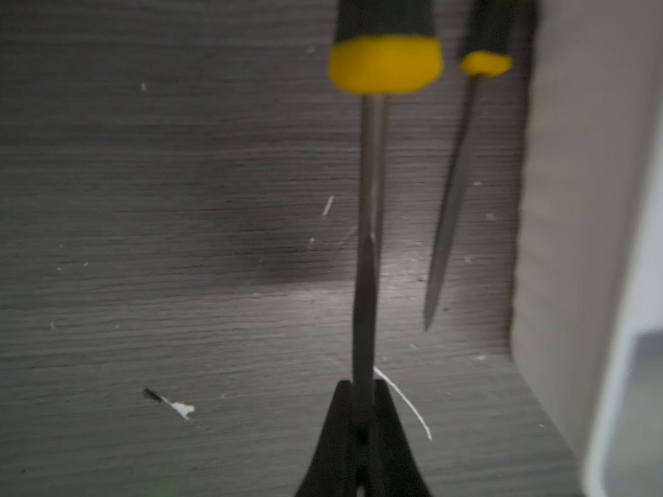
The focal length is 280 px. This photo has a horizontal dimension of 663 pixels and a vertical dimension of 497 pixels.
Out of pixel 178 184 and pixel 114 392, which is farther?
pixel 114 392

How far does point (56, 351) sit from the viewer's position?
144 millimetres

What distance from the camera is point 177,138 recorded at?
0.378ft

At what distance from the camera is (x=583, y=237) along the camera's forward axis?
0.268ft

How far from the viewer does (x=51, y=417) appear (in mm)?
156

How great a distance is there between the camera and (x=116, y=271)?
0.435 feet

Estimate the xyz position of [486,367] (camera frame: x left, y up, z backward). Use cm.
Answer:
(-9.0, -6.4, -15.5)

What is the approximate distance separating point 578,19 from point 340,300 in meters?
0.131

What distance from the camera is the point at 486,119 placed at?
4.41 inches

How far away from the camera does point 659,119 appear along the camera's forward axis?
0.054 m

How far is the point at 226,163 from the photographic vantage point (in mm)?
119

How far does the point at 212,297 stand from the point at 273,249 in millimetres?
37

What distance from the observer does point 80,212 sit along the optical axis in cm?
12.4

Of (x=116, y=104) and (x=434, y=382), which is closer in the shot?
(x=116, y=104)

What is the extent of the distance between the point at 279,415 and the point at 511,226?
154 millimetres

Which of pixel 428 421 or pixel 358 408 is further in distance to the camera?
pixel 428 421

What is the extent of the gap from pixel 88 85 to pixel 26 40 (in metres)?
0.020

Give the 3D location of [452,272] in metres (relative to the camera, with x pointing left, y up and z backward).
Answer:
(-0.061, -0.011, -0.135)

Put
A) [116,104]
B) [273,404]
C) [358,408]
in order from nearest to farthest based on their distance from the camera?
[358,408], [116,104], [273,404]

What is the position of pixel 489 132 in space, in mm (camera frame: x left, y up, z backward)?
(-69, 47, -114)

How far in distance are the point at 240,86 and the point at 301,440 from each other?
17.3 cm

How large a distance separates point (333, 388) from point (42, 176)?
0.155m

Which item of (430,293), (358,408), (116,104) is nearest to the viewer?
(358,408)
